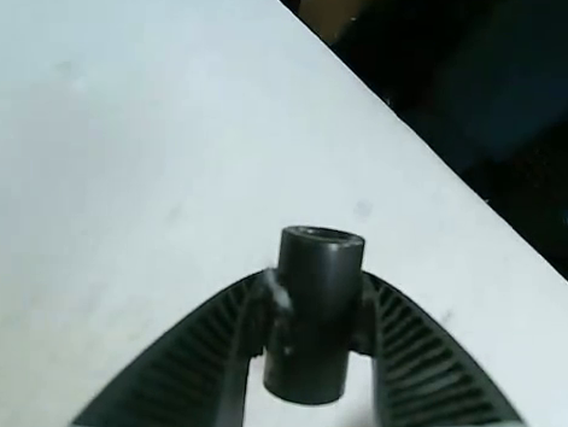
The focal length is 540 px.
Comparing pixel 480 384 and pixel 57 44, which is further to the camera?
pixel 57 44

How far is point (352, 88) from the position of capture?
474mm

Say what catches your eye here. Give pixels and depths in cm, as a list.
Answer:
- black cylindrical sleeve (317,329): 12.5 cm
- white tabletop (78,124): 39.3 cm

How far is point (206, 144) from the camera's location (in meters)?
0.415

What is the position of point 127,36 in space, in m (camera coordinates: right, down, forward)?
(-0.121, -0.137, 0.430)

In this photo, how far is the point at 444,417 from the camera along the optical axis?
0.085 meters

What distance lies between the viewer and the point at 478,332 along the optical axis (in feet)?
1.371

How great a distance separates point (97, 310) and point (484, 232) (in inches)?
12.11

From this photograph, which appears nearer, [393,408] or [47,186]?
[393,408]

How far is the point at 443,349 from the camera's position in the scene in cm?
10.1

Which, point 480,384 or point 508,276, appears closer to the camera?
point 480,384

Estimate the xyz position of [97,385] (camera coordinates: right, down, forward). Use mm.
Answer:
(-110, 101, 336)

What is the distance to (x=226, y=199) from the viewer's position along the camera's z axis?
0.402 metres

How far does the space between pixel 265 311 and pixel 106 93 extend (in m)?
0.326

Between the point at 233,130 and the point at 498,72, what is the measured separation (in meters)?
0.311

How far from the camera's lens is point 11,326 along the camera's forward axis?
1.103 ft

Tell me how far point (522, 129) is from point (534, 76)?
6.9 cm

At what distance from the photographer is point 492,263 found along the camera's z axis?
0.446 metres
